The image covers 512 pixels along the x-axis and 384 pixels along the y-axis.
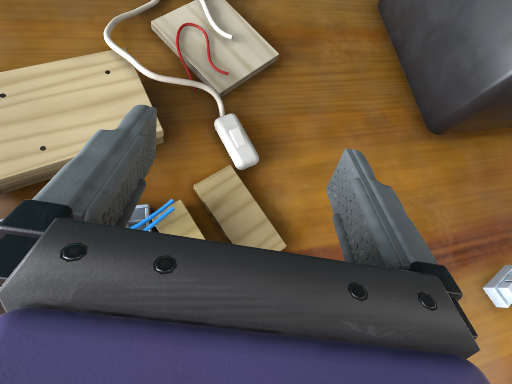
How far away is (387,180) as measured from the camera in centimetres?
30.9

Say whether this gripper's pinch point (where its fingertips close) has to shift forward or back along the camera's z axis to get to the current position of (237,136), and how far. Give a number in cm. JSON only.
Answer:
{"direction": "forward", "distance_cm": 11.5}

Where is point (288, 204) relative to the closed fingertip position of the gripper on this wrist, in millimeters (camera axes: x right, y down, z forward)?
(34, 33, 123)

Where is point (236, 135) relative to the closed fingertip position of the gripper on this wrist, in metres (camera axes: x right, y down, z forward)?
(-0.015, -0.031, 0.115)

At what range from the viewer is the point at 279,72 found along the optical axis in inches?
12.67

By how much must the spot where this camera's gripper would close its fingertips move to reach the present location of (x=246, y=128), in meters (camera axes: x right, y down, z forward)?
(-0.006, -0.043, 0.138)

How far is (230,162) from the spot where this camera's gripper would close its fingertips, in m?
0.125

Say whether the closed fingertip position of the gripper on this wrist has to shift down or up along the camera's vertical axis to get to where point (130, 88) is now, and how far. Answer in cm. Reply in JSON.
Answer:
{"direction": "up", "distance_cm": 6.6}

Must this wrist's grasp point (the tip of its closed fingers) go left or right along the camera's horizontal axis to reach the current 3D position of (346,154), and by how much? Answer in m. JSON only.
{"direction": "right", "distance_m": 0.049}

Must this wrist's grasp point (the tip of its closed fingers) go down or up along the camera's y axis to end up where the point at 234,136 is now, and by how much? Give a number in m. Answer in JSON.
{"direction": "up", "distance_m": 0.030}

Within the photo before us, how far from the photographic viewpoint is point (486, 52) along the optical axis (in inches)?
10.54

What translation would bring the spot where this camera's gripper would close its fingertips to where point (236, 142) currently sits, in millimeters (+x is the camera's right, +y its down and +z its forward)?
(-15, -24, 114)

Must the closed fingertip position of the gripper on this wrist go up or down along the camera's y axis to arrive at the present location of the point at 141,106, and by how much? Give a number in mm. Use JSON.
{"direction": "up", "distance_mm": 18}

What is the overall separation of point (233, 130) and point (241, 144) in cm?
1.5

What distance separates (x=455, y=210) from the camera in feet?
1.037

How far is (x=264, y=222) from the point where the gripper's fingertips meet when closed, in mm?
115

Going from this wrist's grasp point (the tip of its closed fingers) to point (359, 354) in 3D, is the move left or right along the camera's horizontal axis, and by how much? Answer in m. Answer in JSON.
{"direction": "right", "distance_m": 0.023}

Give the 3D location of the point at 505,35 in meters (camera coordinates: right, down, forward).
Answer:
(0.216, -0.136, 0.251)
